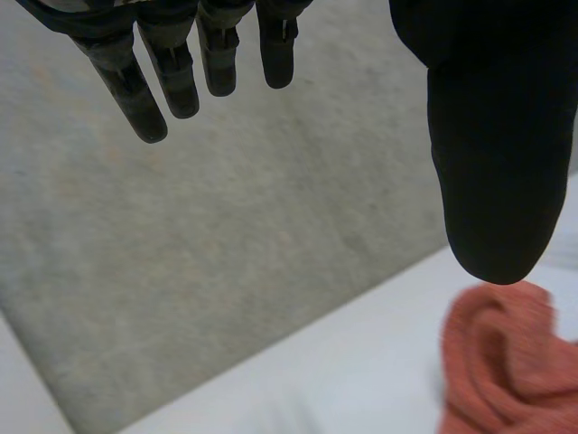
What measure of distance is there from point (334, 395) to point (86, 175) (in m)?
0.525

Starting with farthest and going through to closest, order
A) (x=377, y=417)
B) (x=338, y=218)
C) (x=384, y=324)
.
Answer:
(x=338, y=218) > (x=384, y=324) > (x=377, y=417)

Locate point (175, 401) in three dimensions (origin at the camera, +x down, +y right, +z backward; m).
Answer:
(0.330, -0.207, -0.639)

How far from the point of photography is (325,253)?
2.310 feet

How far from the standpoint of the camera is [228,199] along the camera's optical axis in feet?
2.150

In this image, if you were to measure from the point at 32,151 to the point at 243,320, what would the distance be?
18.20 inches

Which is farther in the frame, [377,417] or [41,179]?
[41,179]

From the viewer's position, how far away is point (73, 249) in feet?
1.970

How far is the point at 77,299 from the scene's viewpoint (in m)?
0.606

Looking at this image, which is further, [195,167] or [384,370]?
[195,167]

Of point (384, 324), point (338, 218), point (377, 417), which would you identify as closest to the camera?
point (377, 417)

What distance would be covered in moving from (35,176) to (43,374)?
1.101 ft

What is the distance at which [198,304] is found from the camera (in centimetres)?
65.3

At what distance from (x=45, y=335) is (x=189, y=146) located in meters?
0.405

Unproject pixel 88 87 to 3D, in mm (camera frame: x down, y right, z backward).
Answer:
(-223, -339, -591)

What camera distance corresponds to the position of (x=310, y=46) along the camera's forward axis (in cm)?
67.5

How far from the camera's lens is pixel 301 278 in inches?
27.34

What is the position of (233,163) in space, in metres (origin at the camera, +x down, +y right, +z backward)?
(-0.105, -0.104, -0.654)

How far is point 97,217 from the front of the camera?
60.6 cm

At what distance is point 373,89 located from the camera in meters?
0.709

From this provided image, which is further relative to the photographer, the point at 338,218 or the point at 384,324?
the point at 338,218

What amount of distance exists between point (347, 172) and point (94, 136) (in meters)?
0.461

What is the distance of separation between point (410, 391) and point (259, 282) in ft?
1.111
